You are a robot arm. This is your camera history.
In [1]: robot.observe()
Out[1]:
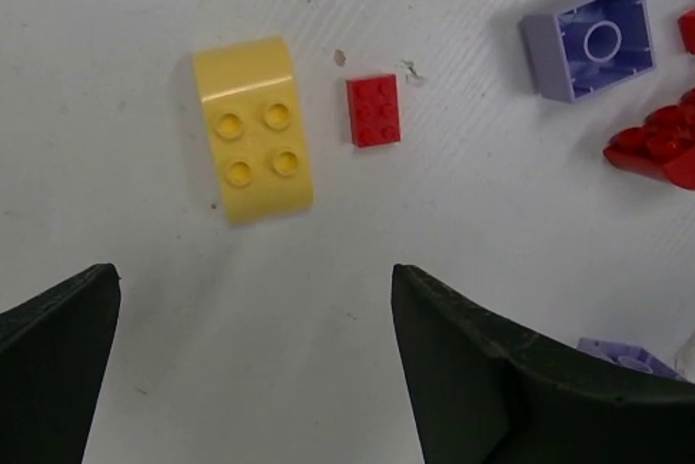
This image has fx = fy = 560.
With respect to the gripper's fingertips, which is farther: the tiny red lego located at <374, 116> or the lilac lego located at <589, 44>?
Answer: The lilac lego.
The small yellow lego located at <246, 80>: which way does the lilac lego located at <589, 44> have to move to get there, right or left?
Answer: Left.
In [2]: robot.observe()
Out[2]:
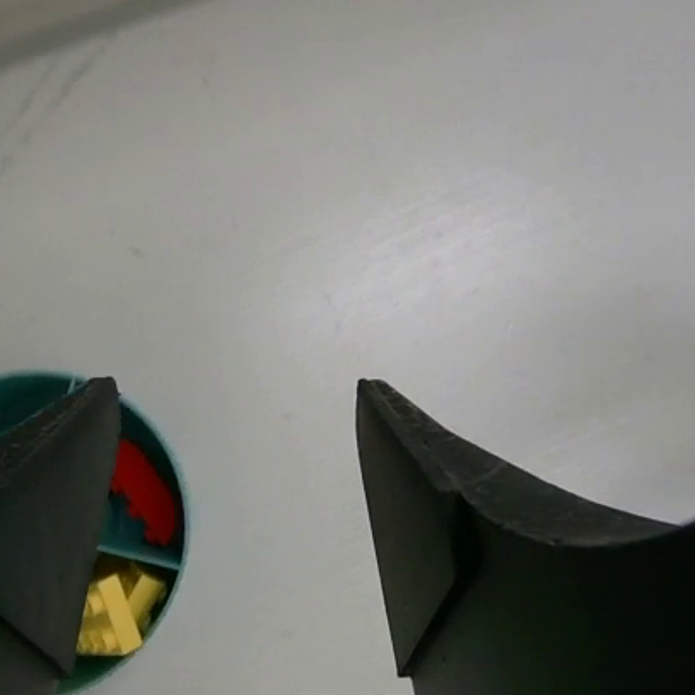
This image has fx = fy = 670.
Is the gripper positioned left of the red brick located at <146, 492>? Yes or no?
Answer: No.
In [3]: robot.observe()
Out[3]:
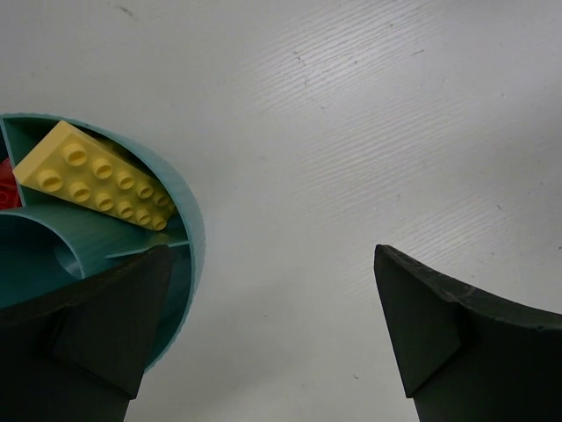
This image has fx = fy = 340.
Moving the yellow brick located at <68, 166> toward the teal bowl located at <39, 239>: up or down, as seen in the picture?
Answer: Down.
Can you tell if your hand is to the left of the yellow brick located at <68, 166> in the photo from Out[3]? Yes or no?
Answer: No.
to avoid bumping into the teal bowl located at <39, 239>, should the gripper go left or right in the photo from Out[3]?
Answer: Right.
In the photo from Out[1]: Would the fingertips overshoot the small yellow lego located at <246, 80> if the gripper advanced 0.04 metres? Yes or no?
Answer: No.
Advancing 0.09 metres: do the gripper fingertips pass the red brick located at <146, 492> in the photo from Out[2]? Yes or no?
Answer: Yes.
